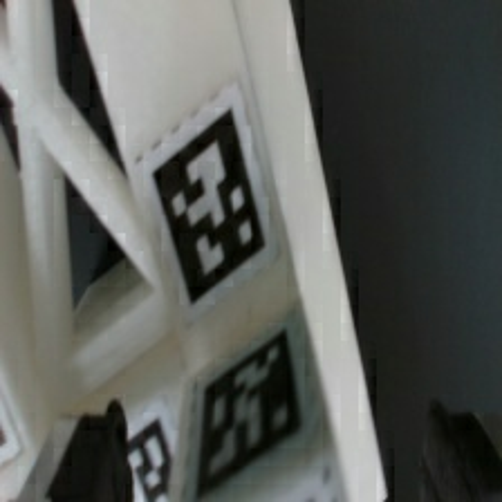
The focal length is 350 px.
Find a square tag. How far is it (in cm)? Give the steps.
Position in the image: (207, 184)
Opposite edges: (155, 215), (263, 187)
Span in the image = sqrt((263 - 155)**2 + (215 - 187)**2) = 112 px
Physical span ~ 2.7 cm
Distance from the camera = focal length * physical span / span in the image = 350 * 2.7 / 112 = 8.4 cm
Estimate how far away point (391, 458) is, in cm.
22.0
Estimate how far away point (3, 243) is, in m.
0.092
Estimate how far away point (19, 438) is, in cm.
9.0
